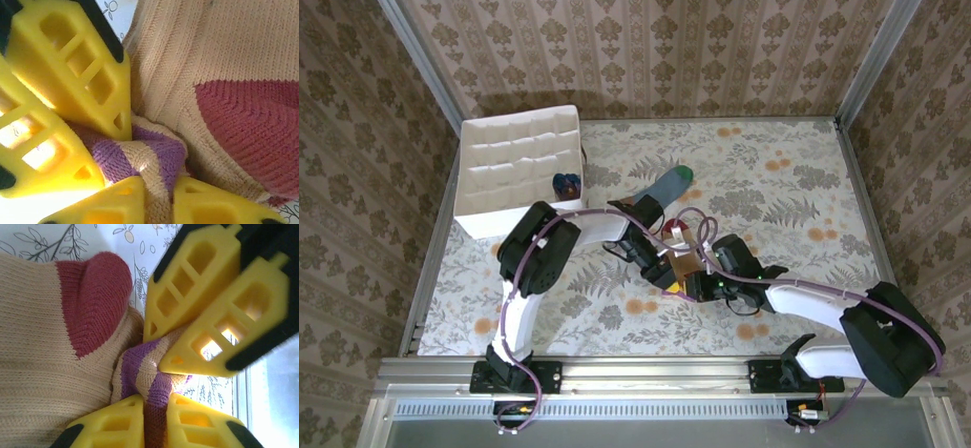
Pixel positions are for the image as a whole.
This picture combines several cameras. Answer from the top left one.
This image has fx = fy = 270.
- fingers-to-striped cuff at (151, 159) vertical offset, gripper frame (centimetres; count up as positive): 1.6
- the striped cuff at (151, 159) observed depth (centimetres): 8.4
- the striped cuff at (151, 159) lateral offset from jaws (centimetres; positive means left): 0.2
